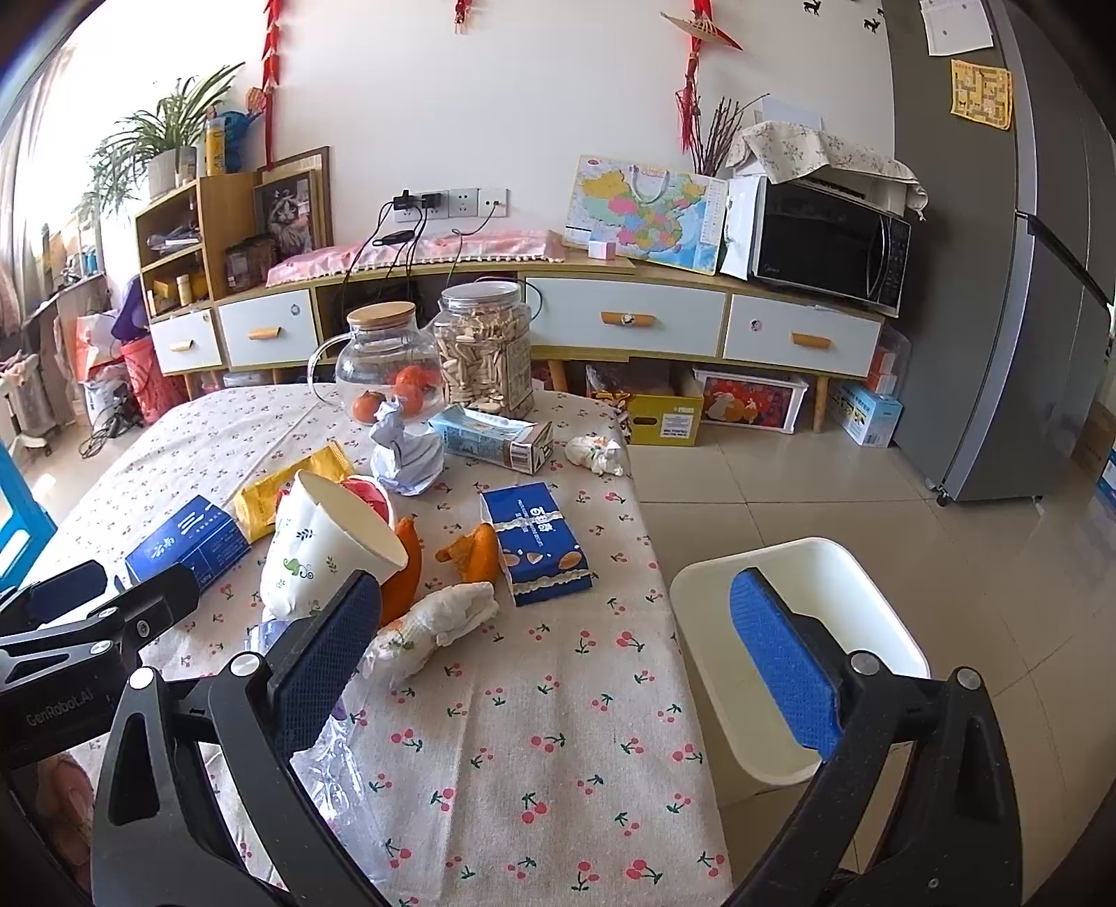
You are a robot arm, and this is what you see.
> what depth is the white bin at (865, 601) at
34.3 cm
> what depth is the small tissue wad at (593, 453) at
41.1 cm
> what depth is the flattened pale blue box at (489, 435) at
39.9 cm
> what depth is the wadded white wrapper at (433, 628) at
22.6 cm
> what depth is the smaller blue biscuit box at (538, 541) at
30.8 cm
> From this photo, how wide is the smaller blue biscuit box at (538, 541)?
5.6 cm
